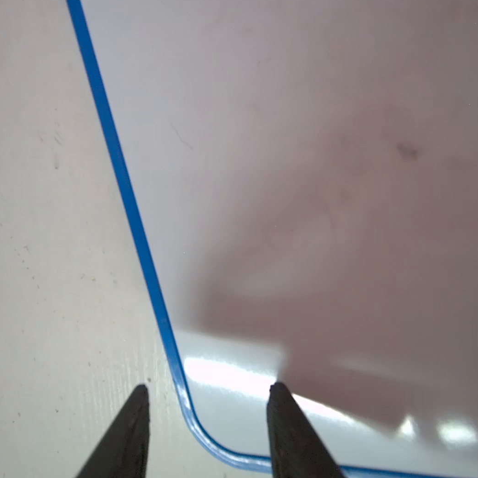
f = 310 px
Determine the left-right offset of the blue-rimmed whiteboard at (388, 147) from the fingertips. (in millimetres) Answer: Right: 48 mm
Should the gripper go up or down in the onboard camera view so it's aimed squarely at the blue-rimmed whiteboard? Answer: Up
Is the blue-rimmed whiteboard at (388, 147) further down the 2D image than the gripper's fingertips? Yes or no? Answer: No
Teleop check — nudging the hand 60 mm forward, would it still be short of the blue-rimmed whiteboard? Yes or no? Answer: No
